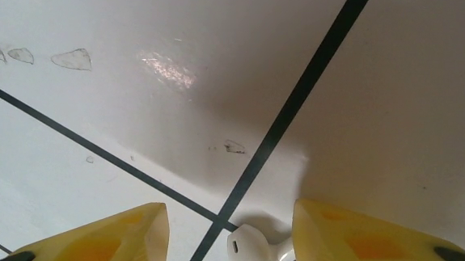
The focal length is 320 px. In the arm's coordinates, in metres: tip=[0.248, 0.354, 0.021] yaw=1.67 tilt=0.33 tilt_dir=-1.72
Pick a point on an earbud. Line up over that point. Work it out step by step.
Earbud: pixel (254, 258)
Going straight down, the gripper lands at: (238, 197)
Gap right in the picture ≈ 0.007 m
Gap up in the picture ≈ -0.021 m
Picture right, in the arm's axes = (cos(yaw), sin(yaw)) = (cos(1.67), sin(1.67)) = (-0.099, 0.995)
Picture up, in the arm's axes = (-sin(yaw), cos(yaw)) = (-0.995, -0.099)
Move = gap right × picture right + gap up × picture up = 0.007 × (-0.099, 0.995) + (-0.021) × (-0.995, -0.099) = (0.020, 0.009) m
New position = tip + move = (0.248, 0.354) + (0.020, 0.009) = (0.268, 0.363) m
Length of the move = √(0.020² + 0.009²) = 0.022 m
Lined up before moving (within 0.02 m)? 0.022 ≥ 0.02, so no
